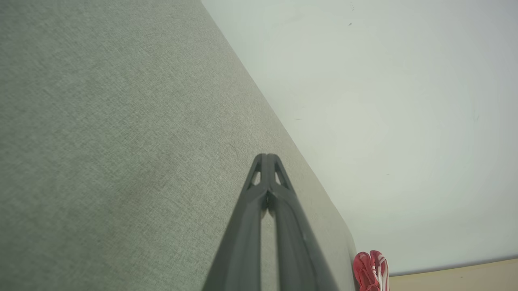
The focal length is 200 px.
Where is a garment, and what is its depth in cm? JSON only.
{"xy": [370, 270], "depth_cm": 49.1}
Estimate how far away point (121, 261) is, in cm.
12.8
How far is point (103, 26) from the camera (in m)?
0.17
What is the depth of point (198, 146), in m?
0.21
